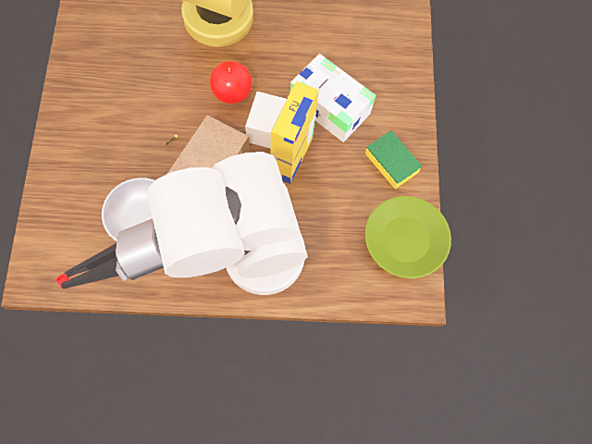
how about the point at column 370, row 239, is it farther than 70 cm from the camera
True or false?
True.
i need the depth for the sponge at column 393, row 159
110.3 cm.
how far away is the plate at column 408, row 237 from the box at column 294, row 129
29.5 cm.
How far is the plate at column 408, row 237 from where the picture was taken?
108.1 cm.
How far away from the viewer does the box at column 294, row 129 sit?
95.1 cm.
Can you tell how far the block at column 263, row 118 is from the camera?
108.2 cm.
